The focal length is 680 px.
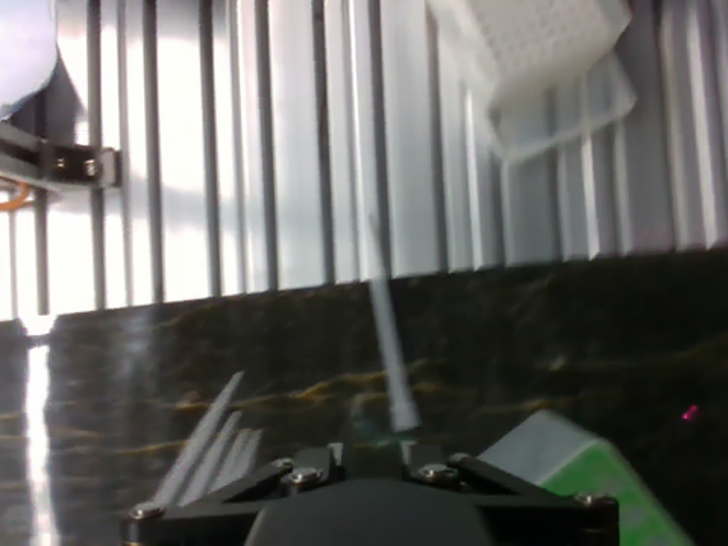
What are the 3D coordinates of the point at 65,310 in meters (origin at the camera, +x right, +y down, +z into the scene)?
(-0.205, 0.026, 0.481)

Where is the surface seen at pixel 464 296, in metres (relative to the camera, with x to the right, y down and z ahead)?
(0.069, 0.016, 0.469)

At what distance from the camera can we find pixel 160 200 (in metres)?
0.48

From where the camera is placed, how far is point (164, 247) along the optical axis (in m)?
0.48

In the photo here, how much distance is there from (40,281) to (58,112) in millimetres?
119

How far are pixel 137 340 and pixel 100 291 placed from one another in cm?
4.2

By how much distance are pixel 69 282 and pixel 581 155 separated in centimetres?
36.6

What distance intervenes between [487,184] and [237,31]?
20.8 cm

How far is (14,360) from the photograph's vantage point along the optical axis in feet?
1.58

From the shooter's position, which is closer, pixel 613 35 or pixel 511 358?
pixel 613 35

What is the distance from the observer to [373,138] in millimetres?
479

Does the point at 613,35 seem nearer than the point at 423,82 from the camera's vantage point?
Yes

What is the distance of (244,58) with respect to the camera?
0.49 metres

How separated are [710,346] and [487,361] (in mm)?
150

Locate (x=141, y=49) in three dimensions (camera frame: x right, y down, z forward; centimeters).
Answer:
(-15.7, -15.9, 49.1)

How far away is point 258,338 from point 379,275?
0.09 meters

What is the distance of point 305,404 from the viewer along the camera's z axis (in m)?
0.47

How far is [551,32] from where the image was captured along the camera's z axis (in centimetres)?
40.8

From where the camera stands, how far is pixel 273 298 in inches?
18.68

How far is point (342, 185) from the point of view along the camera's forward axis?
1.568 ft
